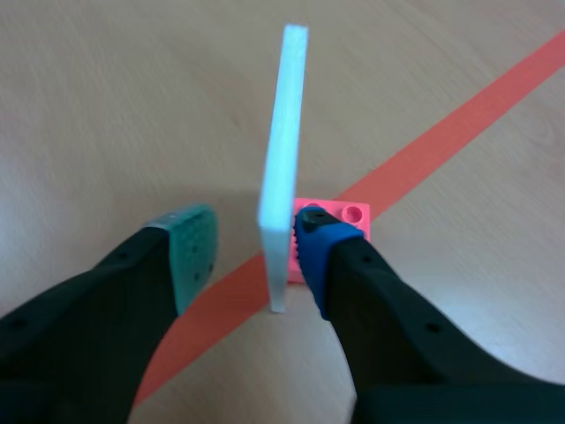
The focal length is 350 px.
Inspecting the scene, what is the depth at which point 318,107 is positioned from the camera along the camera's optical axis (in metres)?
0.199

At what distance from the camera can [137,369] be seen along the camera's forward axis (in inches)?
3.49

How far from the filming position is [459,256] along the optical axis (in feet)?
0.562

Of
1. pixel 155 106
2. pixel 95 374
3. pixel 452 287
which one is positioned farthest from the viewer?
pixel 155 106

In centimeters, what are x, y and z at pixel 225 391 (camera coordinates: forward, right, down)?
(13.4, -2.4, 7.1)

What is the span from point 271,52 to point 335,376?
0.598 feet

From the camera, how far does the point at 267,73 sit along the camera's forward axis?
0.670 feet

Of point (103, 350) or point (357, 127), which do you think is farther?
point (357, 127)

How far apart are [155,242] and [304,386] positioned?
0.290ft

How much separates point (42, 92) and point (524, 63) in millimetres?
306

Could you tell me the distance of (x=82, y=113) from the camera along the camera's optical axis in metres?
0.177

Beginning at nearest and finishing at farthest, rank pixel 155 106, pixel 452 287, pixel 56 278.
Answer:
pixel 56 278 < pixel 452 287 < pixel 155 106

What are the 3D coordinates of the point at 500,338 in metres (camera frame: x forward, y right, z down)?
(0.157, 0.098, 0.059)

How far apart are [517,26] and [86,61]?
29.9cm

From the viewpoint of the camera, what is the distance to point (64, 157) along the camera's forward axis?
16.5 cm

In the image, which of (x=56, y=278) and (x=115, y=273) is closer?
(x=115, y=273)

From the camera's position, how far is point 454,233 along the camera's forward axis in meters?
0.176

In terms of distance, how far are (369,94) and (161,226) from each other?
0.157m

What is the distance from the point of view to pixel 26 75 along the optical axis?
182 mm

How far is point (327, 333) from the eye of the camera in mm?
148

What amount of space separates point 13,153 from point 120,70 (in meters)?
0.069

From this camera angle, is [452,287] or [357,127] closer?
[452,287]

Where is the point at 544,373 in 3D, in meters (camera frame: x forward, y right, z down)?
(0.153, 0.115, 0.073)
